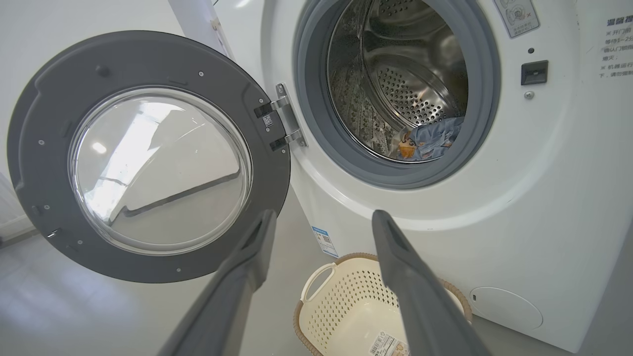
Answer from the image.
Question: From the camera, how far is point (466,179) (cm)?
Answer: Its depth is about 32.2 cm.

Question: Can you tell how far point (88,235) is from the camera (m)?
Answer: I'd estimate 0.348 m.

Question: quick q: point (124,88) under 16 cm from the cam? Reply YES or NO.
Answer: NO.

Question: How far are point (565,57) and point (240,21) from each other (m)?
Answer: Approximately 0.413 m.

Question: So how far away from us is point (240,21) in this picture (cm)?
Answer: It's about 38.9 cm away.

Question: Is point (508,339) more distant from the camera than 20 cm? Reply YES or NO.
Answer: YES.

